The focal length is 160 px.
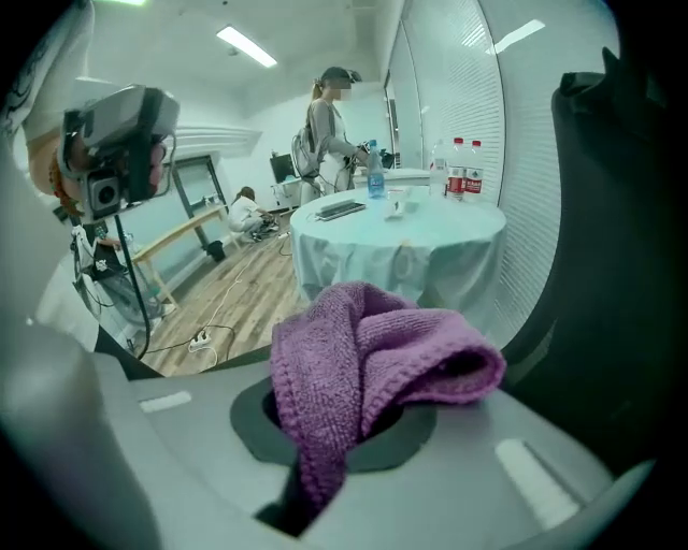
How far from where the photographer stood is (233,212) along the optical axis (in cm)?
201.9

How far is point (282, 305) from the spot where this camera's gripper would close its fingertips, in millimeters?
1248

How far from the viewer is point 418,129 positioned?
1.20 metres

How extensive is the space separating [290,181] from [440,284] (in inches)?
112.33

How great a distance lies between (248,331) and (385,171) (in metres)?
1.64

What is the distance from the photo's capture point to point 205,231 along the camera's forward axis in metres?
2.12

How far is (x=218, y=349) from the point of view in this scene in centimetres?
92.7

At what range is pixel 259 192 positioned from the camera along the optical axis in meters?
3.30

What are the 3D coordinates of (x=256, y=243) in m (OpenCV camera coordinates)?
(-1.351, -0.420, 2.356)

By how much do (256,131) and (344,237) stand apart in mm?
3981

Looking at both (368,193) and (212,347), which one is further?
(212,347)

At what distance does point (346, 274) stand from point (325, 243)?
88 mm

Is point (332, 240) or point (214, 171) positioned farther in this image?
point (214, 171)

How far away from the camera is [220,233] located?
2422 millimetres

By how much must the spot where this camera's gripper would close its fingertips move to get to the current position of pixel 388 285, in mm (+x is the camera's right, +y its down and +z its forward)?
(103, -21, 220)

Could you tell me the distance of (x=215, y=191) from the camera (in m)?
2.43

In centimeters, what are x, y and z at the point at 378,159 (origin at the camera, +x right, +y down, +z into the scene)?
(14.1, -42.7, 54.6)

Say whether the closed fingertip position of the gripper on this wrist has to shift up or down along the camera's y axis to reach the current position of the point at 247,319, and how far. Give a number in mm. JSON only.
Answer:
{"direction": "down", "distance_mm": 341}

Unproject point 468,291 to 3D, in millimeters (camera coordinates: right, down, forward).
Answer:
(304, 53, 332)

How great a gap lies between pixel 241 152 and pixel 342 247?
4072 mm

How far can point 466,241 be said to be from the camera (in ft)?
0.92

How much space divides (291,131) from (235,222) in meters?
2.25

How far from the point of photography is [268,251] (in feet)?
6.72

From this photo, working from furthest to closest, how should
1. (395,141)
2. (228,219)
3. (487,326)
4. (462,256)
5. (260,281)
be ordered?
(395,141) → (228,219) → (260,281) → (487,326) → (462,256)

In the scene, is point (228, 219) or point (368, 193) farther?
point (228, 219)

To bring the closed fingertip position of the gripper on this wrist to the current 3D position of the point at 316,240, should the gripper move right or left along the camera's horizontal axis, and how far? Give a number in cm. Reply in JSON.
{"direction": "left", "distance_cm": 5.6}

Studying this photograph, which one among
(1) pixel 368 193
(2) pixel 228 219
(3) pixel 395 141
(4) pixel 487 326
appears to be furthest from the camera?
(3) pixel 395 141
